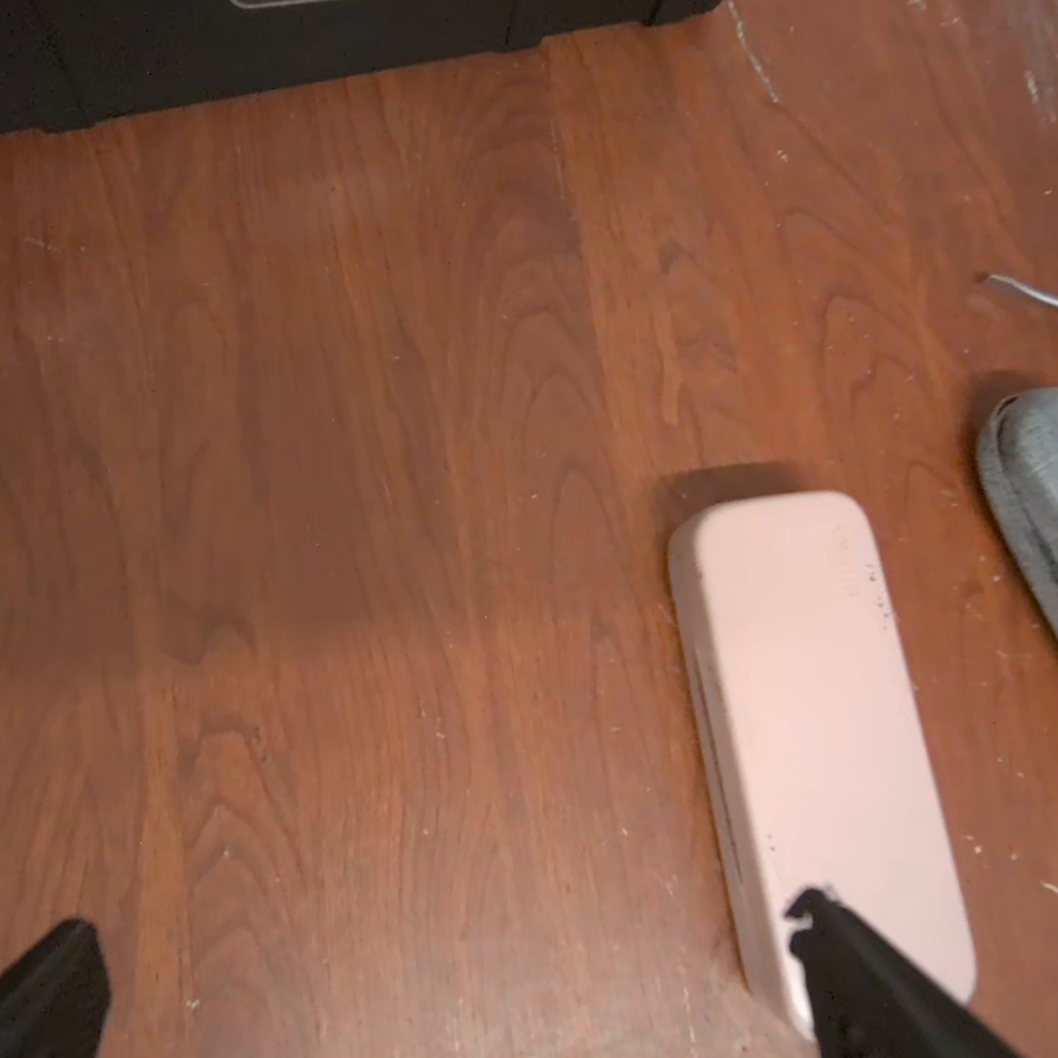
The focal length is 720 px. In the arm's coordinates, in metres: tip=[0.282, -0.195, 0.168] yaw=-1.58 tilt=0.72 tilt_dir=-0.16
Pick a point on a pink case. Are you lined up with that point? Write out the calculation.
Pink case: at (801, 683)
Going straight down, the gripper lands at: (403, 784)
Error right in the picture ≈ 0.133 m
Error up in the picture ≈ 0.032 m
Picture right, in the arm's axes = (cos(yaw), sin(yaw)) = (cos(-1.58), sin(-1.58)) = (-0.009, -1.000)
Picture up, in the arm's axes = (-sin(yaw), cos(yaw)) = (1.000, -0.009)
Move = error right * picture right + error up * picture up = 0.133 * (-0.009, -1.000) + 0.032 * (1.000, -0.009) = (0.031, -0.133) m
New position = tip + move = (0.282, -0.195) + (0.031, -0.133) = (0.313, -0.328) m
Distance to move = sqrt(0.031^2 + (-0.133)^2) = 0.137 m
Lined up (within 0.02 m)? 0.137 >= 0.02, so no
